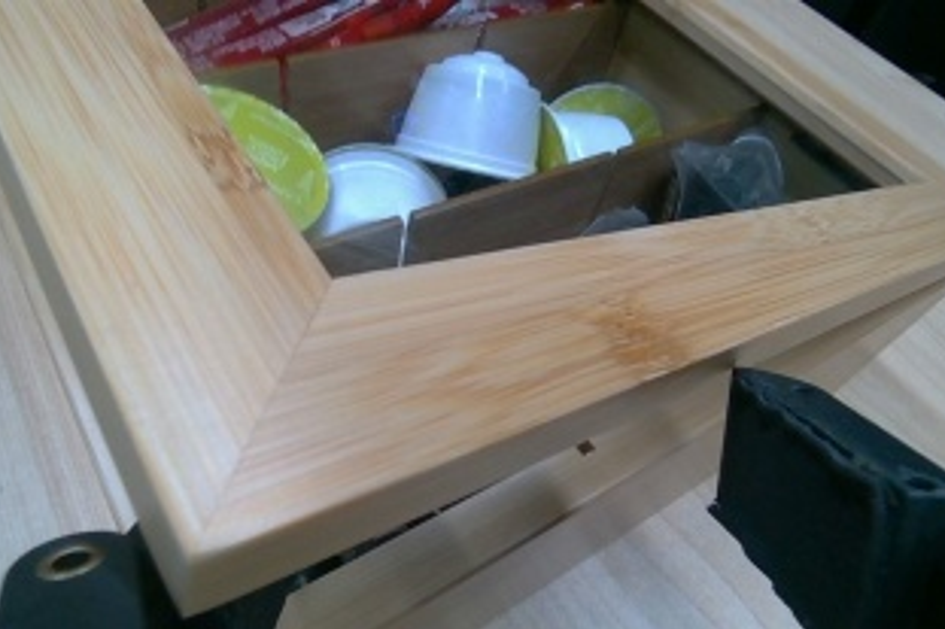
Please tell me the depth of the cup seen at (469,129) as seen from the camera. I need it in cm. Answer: 19.5 cm.
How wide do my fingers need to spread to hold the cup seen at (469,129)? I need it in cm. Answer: 3.8 cm.
